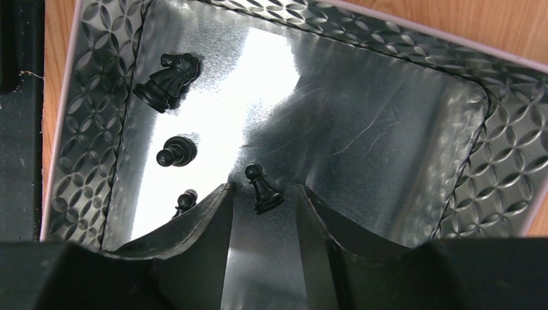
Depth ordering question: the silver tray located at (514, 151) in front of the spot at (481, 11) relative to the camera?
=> yes
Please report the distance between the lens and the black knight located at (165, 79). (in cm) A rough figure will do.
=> approx. 14 centimeters
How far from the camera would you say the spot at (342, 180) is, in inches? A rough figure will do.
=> approx. 6 inches
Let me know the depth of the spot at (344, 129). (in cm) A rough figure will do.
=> approx. 15 centimeters
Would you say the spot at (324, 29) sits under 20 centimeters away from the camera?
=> yes
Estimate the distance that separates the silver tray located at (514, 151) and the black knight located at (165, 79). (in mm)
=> approx. 149 millimeters
